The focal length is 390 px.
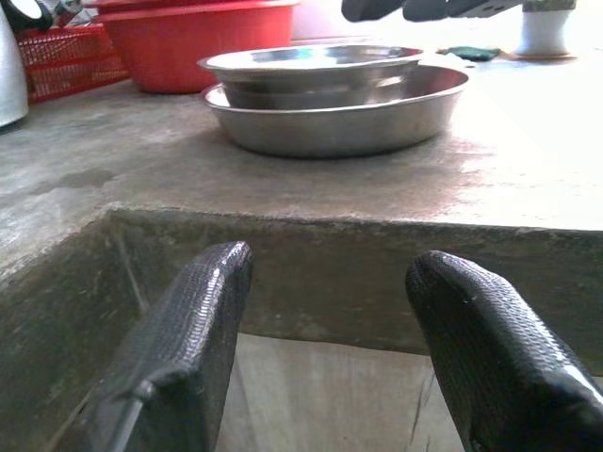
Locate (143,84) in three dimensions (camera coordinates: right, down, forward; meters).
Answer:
(-0.202, -0.180, 0.480)

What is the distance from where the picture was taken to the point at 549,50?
506 millimetres

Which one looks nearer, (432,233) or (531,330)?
(531,330)

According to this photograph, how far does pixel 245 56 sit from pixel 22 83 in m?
0.24

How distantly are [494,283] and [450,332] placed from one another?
1.3 cm

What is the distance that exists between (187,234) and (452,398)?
140 mm

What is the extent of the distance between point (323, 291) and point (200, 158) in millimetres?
124

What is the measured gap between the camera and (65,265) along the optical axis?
0.17 meters

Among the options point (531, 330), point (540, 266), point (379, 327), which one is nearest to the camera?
point (531, 330)

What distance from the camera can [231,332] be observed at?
0.266ft

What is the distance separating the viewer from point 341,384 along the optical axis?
25.2 centimetres

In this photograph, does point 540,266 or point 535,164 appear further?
point 535,164

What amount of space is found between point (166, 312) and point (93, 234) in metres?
0.14

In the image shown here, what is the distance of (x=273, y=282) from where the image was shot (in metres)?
0.19

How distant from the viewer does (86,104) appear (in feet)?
1.52

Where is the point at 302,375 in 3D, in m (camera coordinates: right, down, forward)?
(-0.001, 0.097, 0.251)

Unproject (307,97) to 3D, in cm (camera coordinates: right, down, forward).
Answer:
(0.2, -7.4, 21.8)

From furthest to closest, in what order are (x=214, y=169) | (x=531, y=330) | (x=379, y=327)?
(x=214, y=169) → (x=379, y=327) → (x=531, y=330)

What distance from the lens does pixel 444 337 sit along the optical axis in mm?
82

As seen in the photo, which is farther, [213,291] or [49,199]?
[49,199]

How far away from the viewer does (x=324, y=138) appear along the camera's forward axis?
210mm

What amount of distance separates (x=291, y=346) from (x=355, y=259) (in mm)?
86

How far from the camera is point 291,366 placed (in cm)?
24.7
